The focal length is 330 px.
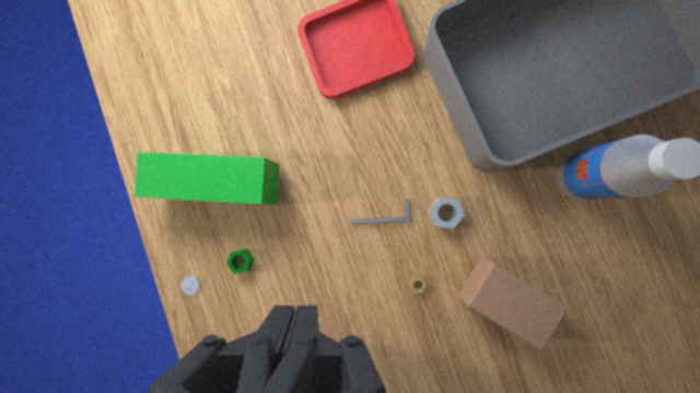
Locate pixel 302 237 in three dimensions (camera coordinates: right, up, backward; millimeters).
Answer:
(-56, -49, -391)

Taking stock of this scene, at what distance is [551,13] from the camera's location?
375mm

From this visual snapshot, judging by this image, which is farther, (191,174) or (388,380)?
(388,380)

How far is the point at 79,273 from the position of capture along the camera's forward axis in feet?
4.363

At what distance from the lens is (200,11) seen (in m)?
0.416

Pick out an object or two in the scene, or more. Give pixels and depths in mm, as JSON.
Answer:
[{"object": "nut", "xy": [418, 289], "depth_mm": 369}, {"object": "block", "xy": [207, 178], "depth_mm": 350}, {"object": "bottle", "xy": [628, 168], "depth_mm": 270}, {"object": "coin", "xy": [190, 285], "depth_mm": 399}, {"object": "hex key", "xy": [387, 218], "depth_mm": 378}]

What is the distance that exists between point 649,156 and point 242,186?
14.04 inches

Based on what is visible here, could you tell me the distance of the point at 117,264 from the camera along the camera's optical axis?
51.85 inches

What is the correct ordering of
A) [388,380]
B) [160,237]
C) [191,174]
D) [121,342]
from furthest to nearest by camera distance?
[121,342], [160,237], [388,380], [191,174]

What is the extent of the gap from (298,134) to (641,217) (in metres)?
0.393

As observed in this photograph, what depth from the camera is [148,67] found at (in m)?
0.419

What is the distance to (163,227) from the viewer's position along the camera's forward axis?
407 millimetres

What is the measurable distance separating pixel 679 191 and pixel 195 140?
21.80 inches

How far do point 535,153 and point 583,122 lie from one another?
10.4cm

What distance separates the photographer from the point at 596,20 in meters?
0.370

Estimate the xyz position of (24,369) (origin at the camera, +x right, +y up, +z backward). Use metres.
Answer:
(-1.311, -0.698, -1.332)

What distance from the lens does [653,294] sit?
355 millimetres
